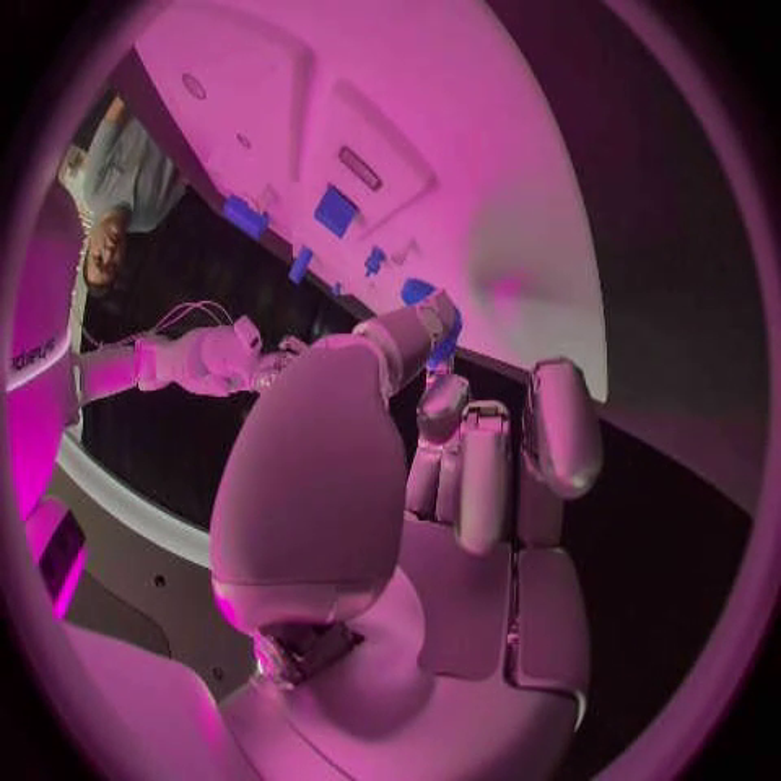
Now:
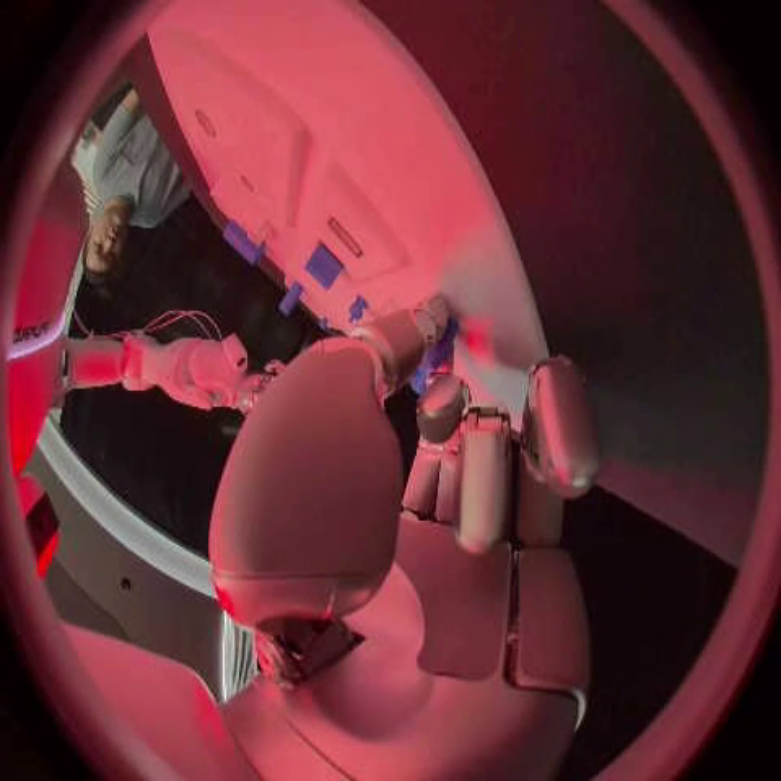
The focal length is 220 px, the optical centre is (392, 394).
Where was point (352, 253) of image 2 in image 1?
[367, 186]
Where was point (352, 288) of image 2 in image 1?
[367, 236]
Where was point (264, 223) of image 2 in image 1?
[265, 187]
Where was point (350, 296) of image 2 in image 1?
[365, 248]
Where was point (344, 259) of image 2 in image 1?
[358, 199]
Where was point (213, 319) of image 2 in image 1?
[223, 305]
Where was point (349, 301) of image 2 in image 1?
[364, 254]
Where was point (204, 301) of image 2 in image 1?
[212, 288]
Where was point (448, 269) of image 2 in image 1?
[483, 187]
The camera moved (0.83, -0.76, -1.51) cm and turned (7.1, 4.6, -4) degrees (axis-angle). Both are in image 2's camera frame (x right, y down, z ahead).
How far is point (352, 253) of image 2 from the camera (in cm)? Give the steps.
Match in image 1: (367, 186)
Lens distortion: too large to triangulate
Estimated depth: about 11.7 cm
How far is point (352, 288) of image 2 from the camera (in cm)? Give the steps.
Match in image 1: (367, 236)
Lens distortion: too large to triangulate
Estimated depth: about 18.4 cm
